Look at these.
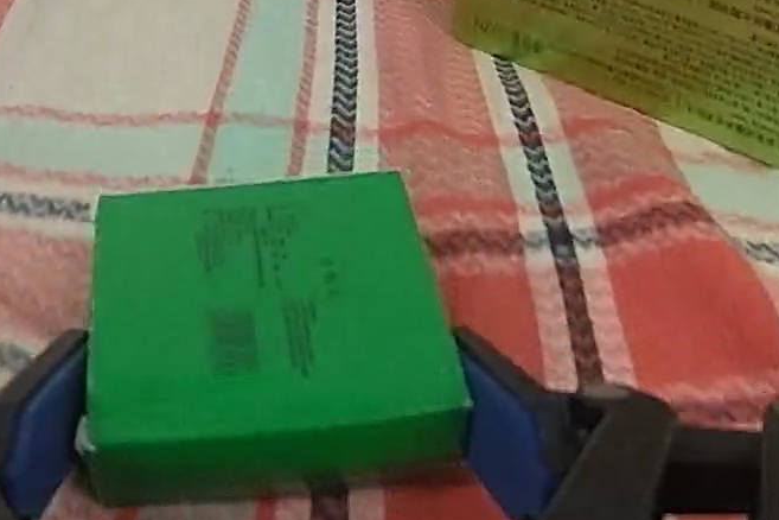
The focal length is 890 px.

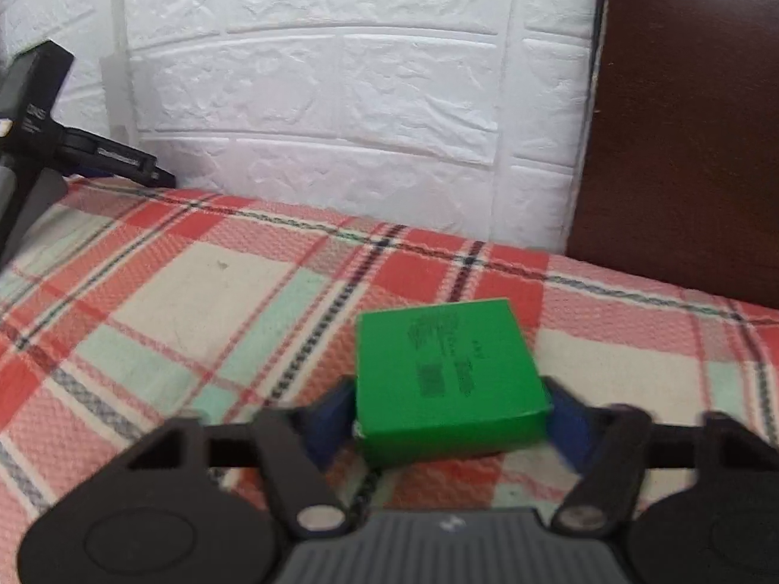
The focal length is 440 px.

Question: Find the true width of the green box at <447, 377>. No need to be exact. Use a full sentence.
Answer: Width-wise, the green box at <447, 377> comes in at 6 centimeters.

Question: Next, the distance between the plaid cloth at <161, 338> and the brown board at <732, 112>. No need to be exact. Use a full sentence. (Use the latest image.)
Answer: The Euclidean distance from the plaid cloth at <161, 338> to the brown board at <732, 112> measures 29 centimeters.

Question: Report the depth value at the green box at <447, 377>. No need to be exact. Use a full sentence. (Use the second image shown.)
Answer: The distance from the camera to the green box at <447, 377> is 14 centimeters.

